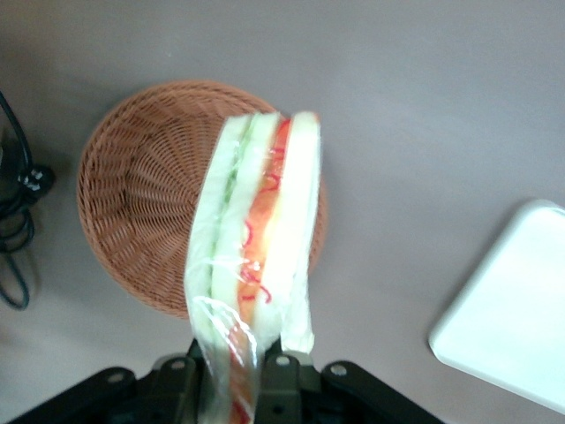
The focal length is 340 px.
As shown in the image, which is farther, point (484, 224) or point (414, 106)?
point (484, 224)

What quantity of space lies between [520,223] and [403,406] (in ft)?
1.470

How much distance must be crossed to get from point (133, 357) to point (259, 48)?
479mm

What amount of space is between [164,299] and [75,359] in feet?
0.749

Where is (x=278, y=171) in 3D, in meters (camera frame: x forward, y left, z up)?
(0.150, 0.003, 0.019)

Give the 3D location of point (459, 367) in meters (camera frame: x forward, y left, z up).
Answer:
(0.514, -0.264, -0.229)

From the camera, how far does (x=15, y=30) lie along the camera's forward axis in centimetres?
39.3

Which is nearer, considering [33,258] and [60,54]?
[60,54]

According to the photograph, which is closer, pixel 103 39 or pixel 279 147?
pixel 279 147

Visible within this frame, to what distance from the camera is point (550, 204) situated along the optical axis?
0.434 meters

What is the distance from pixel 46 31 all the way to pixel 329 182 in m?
0.374

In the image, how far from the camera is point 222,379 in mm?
123

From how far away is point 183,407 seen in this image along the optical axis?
9.3 cm

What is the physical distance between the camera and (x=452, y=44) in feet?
1.257

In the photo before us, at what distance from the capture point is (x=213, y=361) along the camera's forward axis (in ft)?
0.407

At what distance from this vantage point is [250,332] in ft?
0.411

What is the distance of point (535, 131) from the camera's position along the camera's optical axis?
40.8cm

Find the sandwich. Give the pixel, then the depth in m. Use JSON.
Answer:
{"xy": [257, 256], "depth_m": 0.132}
